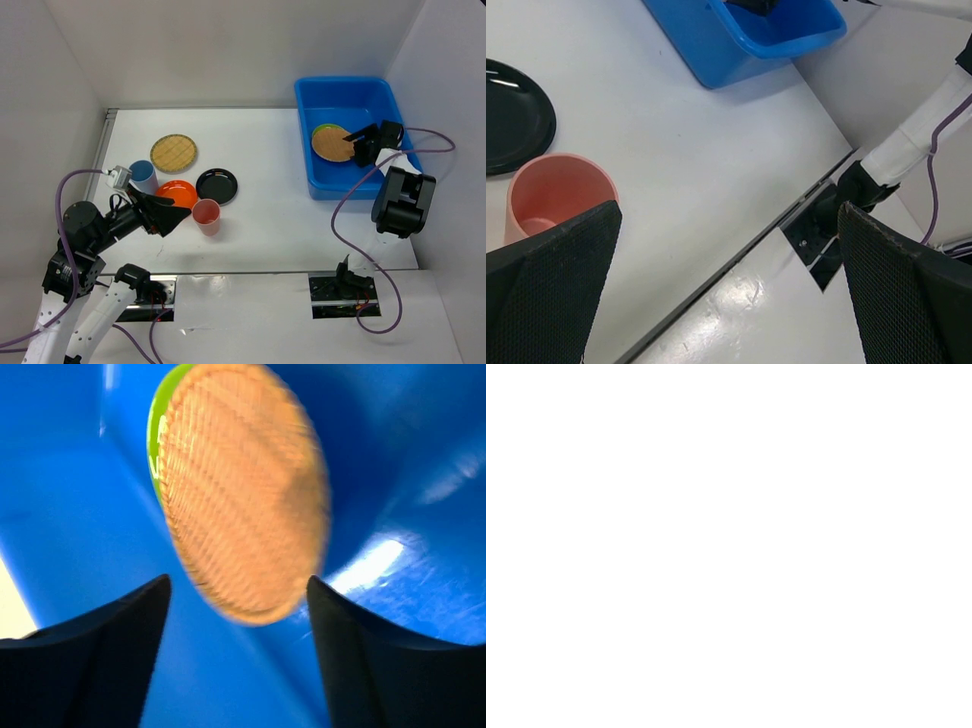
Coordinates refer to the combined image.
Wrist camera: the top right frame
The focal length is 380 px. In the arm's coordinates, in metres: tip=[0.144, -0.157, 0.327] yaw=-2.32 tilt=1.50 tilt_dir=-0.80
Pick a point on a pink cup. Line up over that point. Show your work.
Pink cup: at (559, 205)
Going straight down, the gripper lands at: (545, 331)
Offset right in the picture: about -0.027 m (as if seen from straight overhead; perspective puts the point's pixel right of the landing spot)
Offset up in the picture: about 0.110 m
Picture right, in the arm's axes = (cos(yaw), sin(yaw)) = (cos(-2.32), sin(-2.32)) = (-0.681, -0.732)
Picture up, in the arm's axes = (-sin(yaw), cos(yaw)) = (0.732, -0.681)
Move = offset right * picture right + offset up * picture up = -0.027 * (-0.681, -0.732) + 0.110 * (0.732, -0.681) = (0.099, -0.055) m
New position = tip + move = (0.144, -0.157) + (0.099, -0.055) = (0.243, -0.212) m
Distance to move = sqrt(0.099^2 + (-0.055)^2) = 0.113 m
Lined up before the move (within 0.02 m)? 0.113 >= 0.02, so no
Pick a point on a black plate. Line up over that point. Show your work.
Black plate: at (487, 115)
Going straight down, the gripper lands at: (545, 331)
Offset right in the picture: about -0.123 m
Offset up in the picture: about 0.209 m
Picture right, in the arm's axes = (cos(yaw), sin(yaw)) = (cos(-2.32), sin(-2.32)) = (-0.681, -0.732)
Picture up, in the arm's axes = (-sin(yaw), cos(yaw)) = (0.732, -0.681)
Move = offset right * picture right + offset up * picture up = -0.123 * (-0.681, -0.732) + 0.209 * (0.732, -0.681) = (0.237, -0.052) m
New position = tip + move = (0.144, -0.157) + (0.237, -0.052) = (0.381, -0.209) m
Distance to move = sqrt(0.237^2 + (-0.052)^2) = 0.243 m
Lined up before the move (within 0.02 m)? 0.243 >= 0.02, so no
